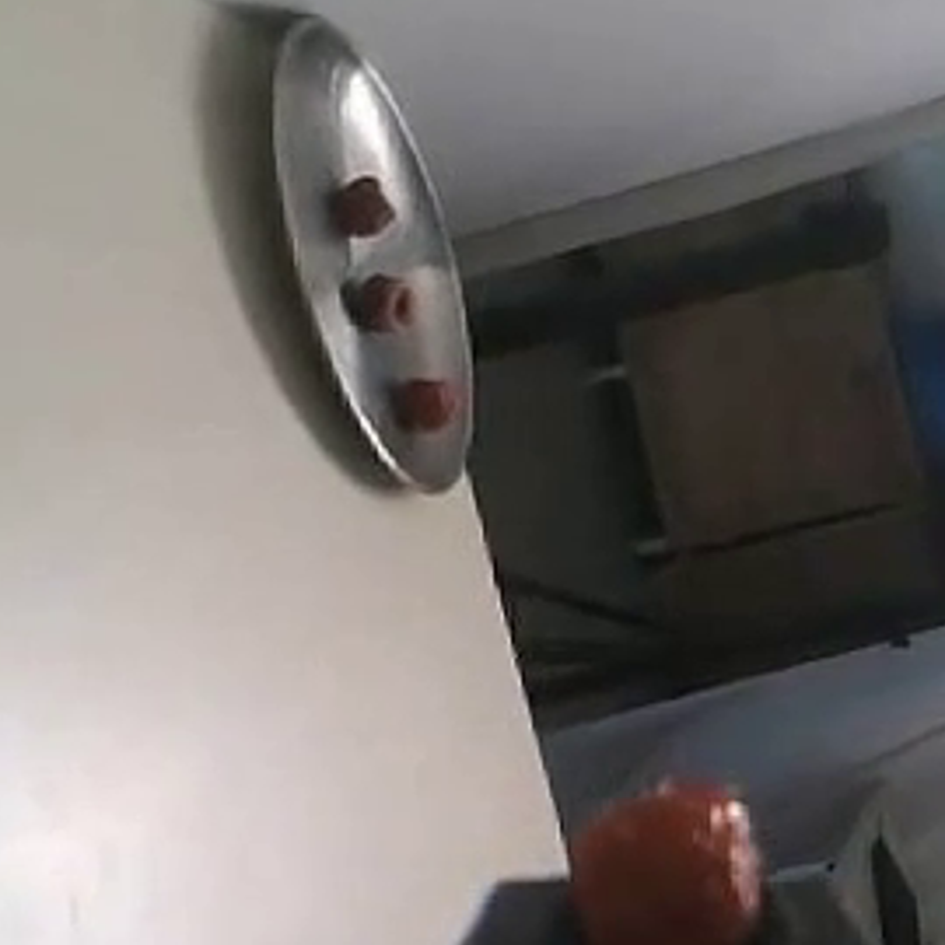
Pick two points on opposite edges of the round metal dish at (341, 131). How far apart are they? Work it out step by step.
True size ≈ 20.2 cm
Edge pixels: (305, 19), (439, 490)
Size in pixels = √((439 - 305)² + (490 - 19)²) = 490 px
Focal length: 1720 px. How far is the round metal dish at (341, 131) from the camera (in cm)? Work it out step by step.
Depth = focal length × true size / size in pixels = 1720 × 20.2 / 490 = 70.9 cm
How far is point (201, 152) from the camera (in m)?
0.625
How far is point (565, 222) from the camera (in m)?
1.376
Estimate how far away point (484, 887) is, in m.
0.713
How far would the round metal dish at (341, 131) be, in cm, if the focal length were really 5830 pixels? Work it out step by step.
Depth = focal length × true size / size in pixels = 5830 × 20.2 / 490 = 240.3 cm
